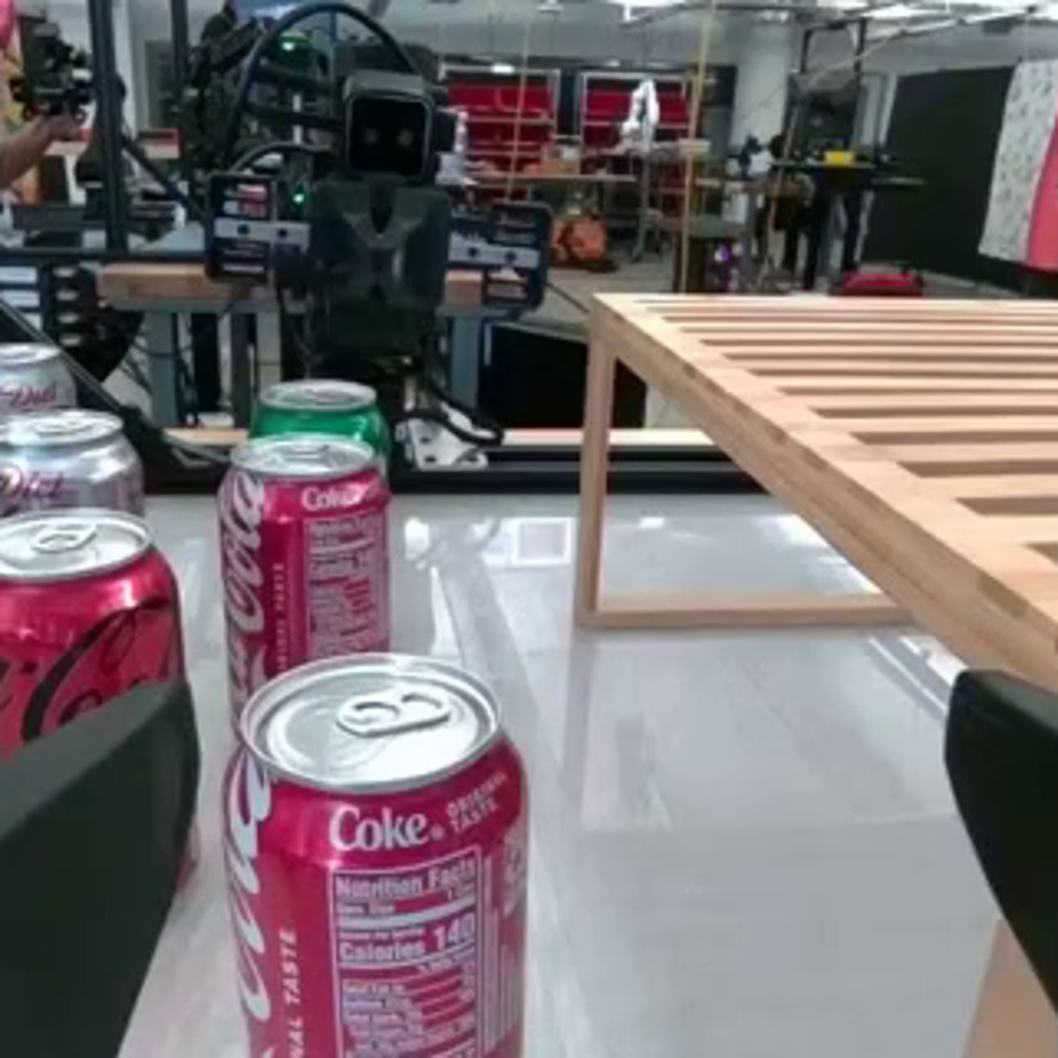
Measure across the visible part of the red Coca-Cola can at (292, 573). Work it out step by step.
Actual size ≈ 6.1 cm
Edges: (225, 576), (387, 571)
Size in the image = √((387 − 225)² + (576 − 571)²) = 162 px
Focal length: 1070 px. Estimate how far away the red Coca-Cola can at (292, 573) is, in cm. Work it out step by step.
Distance = focal length × actual size ÷ size in the image = 1070 × 6.1 ÷ 162 = 40.3 cm
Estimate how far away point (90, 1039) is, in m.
0.086
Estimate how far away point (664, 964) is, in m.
0.330
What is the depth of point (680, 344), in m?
0.388
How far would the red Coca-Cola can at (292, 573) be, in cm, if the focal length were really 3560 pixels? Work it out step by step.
Distance = focal length × actual size ÷ size in the image = 3560 × 6.1 ÷ 162 = 134.0 cm
